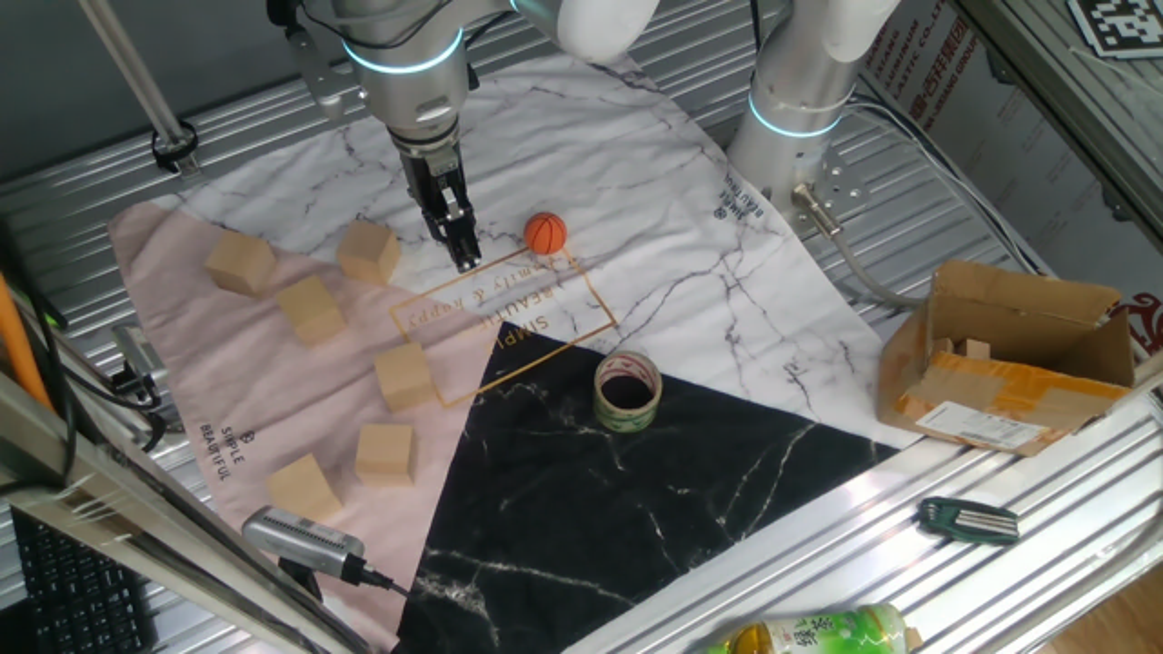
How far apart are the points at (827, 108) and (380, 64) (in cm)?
58.9
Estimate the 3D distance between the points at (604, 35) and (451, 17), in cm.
13.1
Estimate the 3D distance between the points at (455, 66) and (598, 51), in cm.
14.1
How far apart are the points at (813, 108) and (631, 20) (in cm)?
46.2
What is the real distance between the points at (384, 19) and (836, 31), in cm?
52.0
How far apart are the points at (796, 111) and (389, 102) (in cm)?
54.7
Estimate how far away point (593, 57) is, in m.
0.655
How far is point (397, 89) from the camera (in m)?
0.703
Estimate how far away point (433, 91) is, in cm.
71.6
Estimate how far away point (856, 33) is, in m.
0.929
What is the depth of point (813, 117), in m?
1.050
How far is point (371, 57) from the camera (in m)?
0.674
